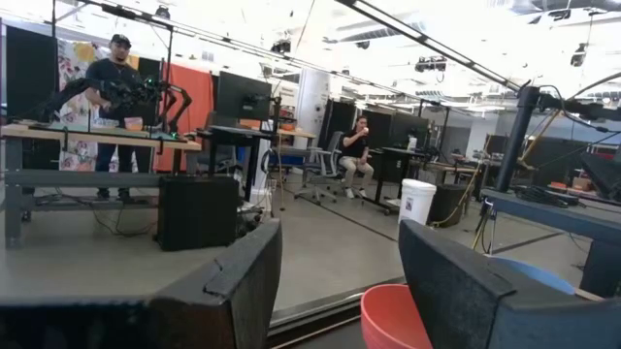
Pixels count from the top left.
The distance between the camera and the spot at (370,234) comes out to 3.7 meters.
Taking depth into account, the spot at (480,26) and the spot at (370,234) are 3.4 meters apart.
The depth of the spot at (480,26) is 4.4 meters.
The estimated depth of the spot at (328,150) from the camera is 5.0 meters.
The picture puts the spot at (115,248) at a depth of 2.5 meters.
